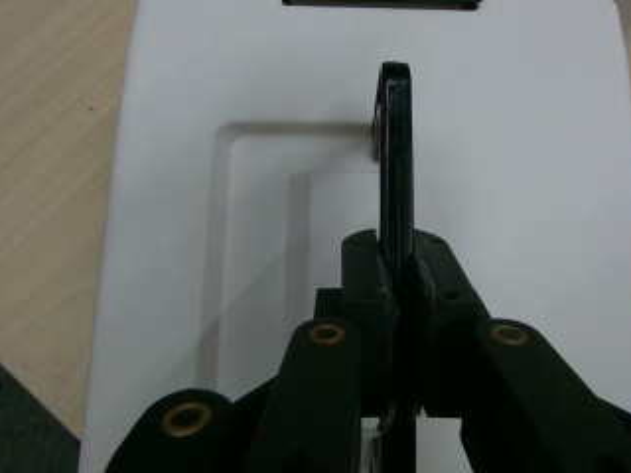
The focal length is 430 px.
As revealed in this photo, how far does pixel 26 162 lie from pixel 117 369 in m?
0.17

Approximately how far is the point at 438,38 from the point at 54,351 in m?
0.21

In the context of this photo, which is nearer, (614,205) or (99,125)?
(614,205)

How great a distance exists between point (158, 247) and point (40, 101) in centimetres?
16.8

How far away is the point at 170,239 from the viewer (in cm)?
12.7

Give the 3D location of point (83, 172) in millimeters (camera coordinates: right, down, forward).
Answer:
(-117, -33, 228)

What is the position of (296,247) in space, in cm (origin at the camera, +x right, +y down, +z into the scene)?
(-0.5, 0.3, 12.7)

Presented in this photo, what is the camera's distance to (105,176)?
22.7 centimetres

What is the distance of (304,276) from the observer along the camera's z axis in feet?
0.41

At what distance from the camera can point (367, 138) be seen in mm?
135

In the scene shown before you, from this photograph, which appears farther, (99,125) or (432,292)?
(99,125)

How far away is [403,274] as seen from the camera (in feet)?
0.30

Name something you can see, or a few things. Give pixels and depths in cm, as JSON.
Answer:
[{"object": "lid handle", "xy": [393, 148], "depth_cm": 9.4}]

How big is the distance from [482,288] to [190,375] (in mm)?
84

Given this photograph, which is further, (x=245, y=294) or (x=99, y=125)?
(x=99, y=125)

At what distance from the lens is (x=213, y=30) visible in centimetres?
14.7

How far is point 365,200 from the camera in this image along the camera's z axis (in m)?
0.13

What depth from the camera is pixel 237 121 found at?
13.7cm
